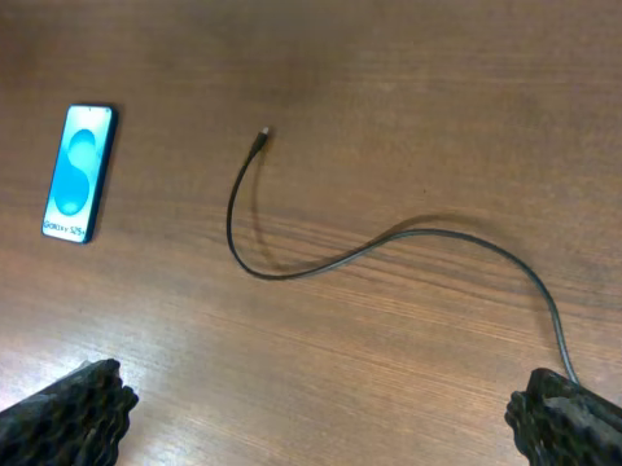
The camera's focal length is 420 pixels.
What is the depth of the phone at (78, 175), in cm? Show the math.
Real size ≈ 15.6 cm
Endpoints: (65, 238), (93, 107)
Size in the image = sqrt((93 - 65)^2 + (238 - 107)^2) = 134 px
Distance = focal length * real size / size in the image = 420 * 15.6 / 134 = 48.9 cm
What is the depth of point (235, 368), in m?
0.395
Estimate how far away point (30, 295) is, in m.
0.495
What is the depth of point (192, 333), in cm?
41.5
